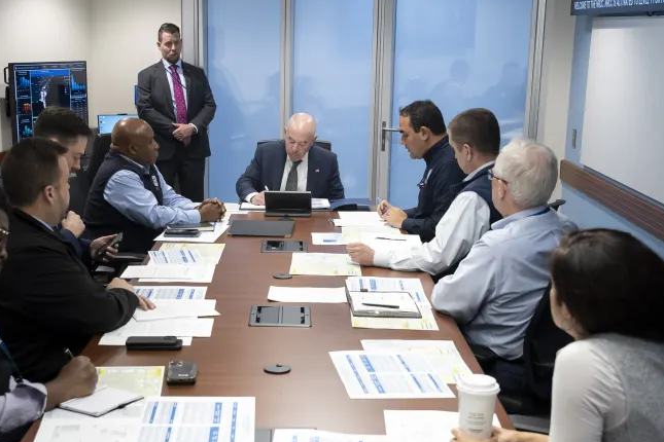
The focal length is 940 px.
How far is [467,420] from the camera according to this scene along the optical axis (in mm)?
2171

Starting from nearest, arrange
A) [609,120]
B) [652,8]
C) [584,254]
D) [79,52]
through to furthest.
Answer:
[584,254] → [652,8] → [609,120] → [79,52]

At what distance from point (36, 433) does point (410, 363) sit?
1.11 metres

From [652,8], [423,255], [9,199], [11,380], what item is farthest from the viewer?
[652,8]

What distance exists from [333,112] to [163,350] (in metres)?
6.04

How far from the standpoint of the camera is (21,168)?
9.77ft

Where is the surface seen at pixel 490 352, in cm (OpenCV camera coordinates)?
(56, 47, 335)

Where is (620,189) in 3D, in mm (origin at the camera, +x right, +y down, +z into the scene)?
(1886, -199, 6300)

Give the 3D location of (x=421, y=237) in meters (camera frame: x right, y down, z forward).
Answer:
(0.45, 0.09, 4.75)

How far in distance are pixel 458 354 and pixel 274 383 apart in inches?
24.9

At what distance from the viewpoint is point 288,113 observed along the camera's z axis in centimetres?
871

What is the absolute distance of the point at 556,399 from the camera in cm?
196

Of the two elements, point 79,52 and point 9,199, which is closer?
point 9,199

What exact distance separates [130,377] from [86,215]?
2.59 m

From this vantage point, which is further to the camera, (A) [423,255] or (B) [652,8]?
(B) [652,8]

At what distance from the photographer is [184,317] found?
317 centimetres

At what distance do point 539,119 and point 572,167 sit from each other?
937 millimetres

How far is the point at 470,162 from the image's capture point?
443 cm

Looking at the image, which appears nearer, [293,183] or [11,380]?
[11,380]

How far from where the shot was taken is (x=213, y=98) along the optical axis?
837cm

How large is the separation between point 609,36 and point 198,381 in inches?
200

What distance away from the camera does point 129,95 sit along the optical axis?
8779 mm

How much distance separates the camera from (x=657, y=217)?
555cm
